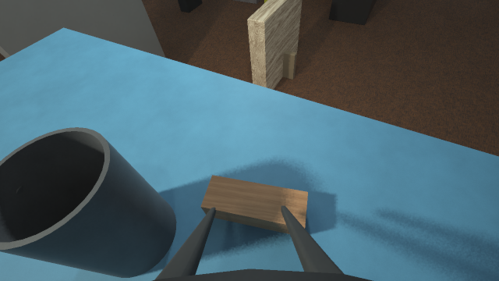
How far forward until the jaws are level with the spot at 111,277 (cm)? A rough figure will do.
4 cm
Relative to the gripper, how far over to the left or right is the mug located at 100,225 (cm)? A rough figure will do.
left by 8 cm
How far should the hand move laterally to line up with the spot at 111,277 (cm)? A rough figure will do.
left by 11 cm
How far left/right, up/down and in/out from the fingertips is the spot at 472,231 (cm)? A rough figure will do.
right by 18 cm, down by 3 cm, forward by 4 cm
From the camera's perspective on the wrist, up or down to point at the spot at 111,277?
down
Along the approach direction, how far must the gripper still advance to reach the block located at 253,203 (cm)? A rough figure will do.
5 cm
